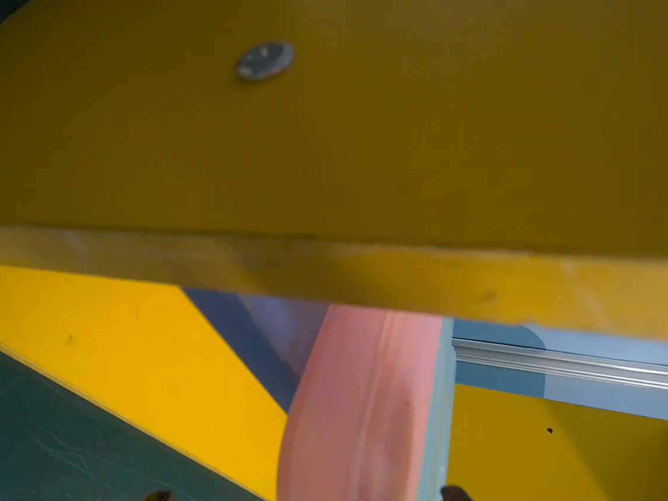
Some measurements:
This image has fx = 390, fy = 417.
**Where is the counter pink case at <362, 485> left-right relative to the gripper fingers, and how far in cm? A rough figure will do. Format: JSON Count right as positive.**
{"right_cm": 1}

